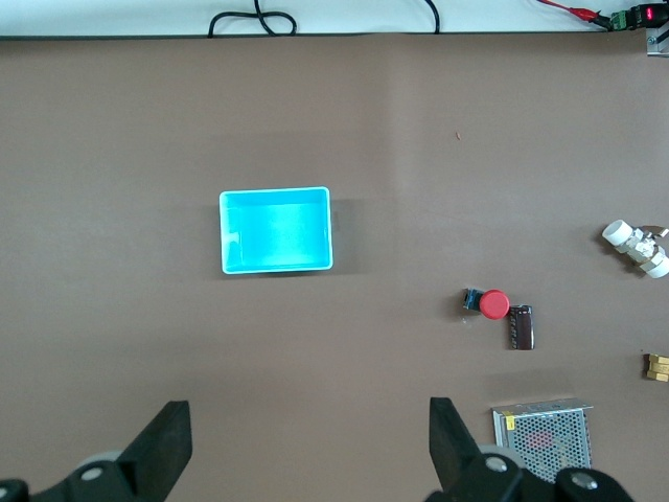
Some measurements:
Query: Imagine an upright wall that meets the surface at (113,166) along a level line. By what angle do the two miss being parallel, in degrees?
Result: 90 degrees
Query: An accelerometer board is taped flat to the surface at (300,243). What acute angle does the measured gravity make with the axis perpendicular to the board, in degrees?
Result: 1 degree
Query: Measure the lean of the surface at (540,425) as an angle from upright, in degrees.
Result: 83 degrees
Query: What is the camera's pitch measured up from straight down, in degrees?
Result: 2 degrees
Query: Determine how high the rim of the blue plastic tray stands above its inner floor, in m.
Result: 0.067 meters
